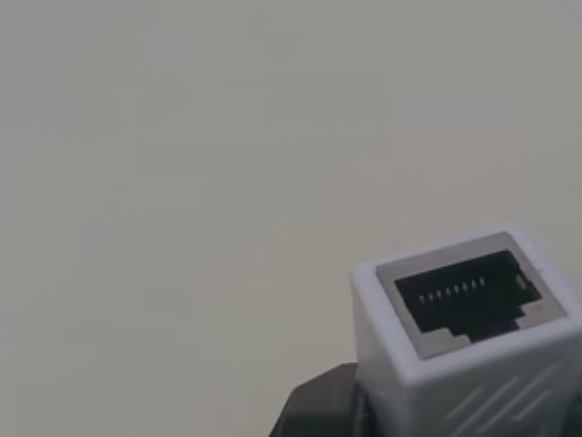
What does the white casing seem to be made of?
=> Hard, smooth plastic
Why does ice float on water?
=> Ice floats because it is less dense than liquid water.
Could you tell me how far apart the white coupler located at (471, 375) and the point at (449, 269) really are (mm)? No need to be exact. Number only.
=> 13
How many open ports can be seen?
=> There is one open port in view.
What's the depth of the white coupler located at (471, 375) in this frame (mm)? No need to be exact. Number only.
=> 71
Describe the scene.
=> A white, box-shaped network coupler sits at the lower right, with its open port facing up toward the camera. Part of something dark shows beside it at the bottom edge. The rest of the view is a plain, pale grey surface.
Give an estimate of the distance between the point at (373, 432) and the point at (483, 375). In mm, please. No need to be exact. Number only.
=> 20
